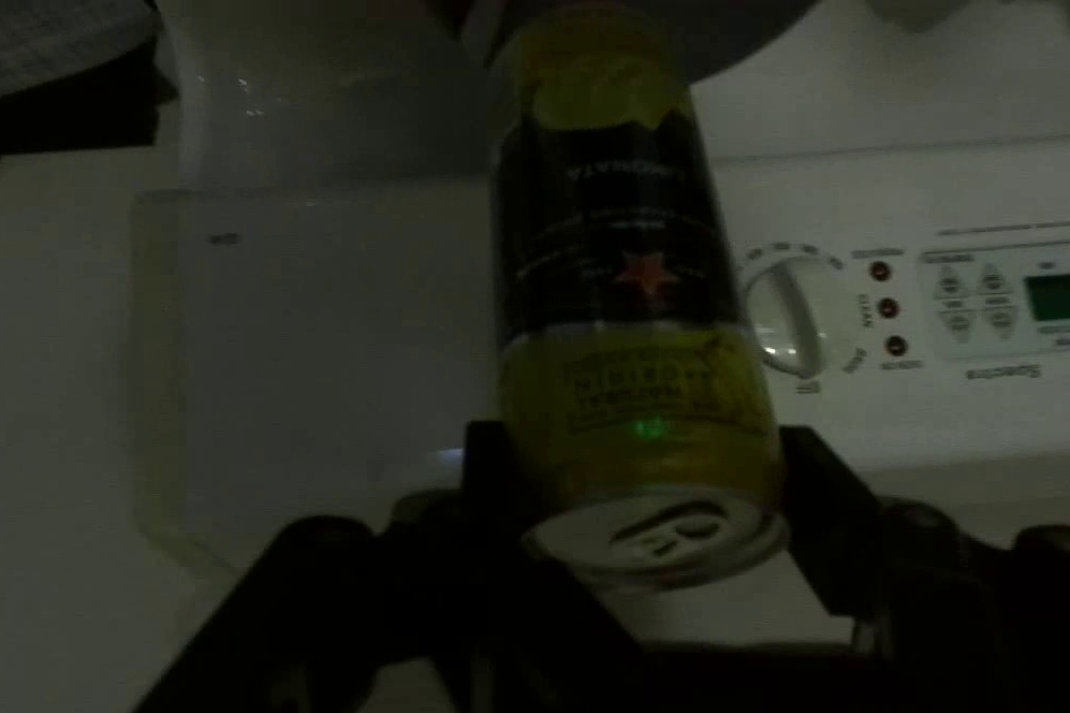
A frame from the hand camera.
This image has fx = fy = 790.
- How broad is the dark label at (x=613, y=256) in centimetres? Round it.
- 5 cm
